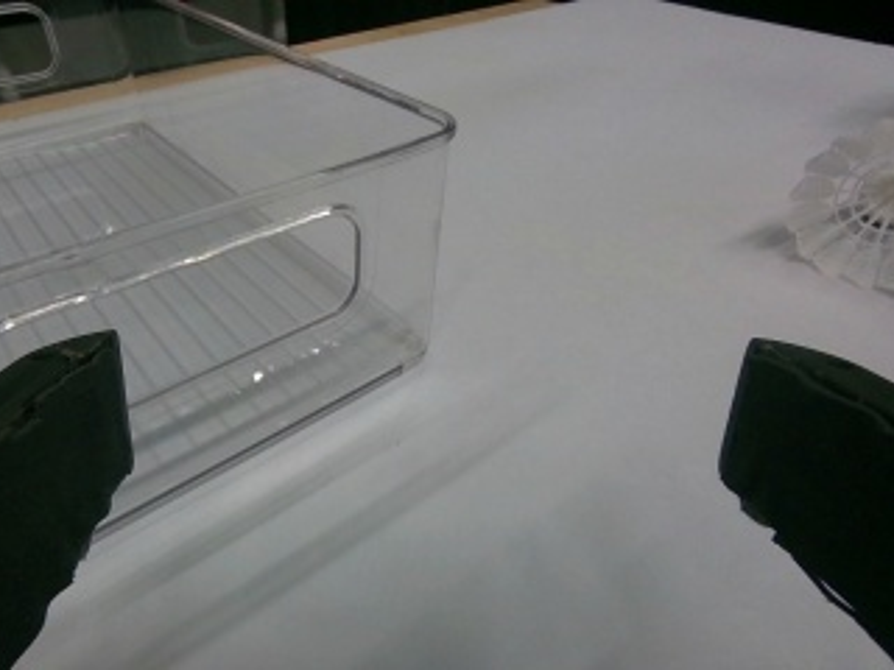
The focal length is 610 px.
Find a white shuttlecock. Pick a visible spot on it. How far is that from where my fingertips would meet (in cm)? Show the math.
Where the fingertips would meet: pixel (420, 375), depth: about 11.4 cm
White shuttlecock: pixel (875, 194), depth: about 22.6 cm
Ahead = object depth - fingertip depth = 22.6 - 11.4 = 11.2 cm
Right of the fingertips: about 18.1 cm
Down from the fingertips: about -6.1 cm
Total distance = sqrt(ahead^2 + right^2 + down^2) = sqrt(11.2^2 + 18.1^2 + (-6.1)^2) = 22.1 cm
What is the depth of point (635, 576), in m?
0.145
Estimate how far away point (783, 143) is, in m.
0.341
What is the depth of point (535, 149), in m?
0.329
